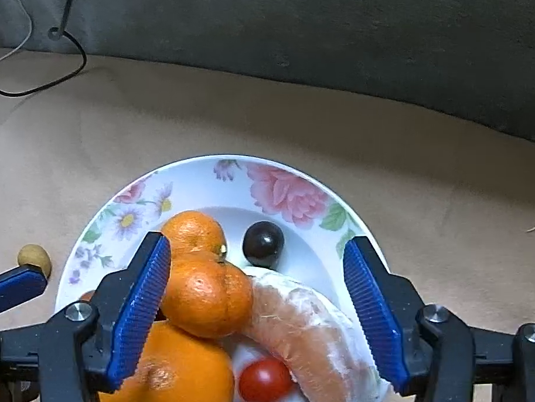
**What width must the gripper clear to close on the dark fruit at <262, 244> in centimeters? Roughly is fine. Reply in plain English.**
That'd be about 2 cm.

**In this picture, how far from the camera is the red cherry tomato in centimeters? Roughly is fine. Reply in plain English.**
Estimated at 14 cm.

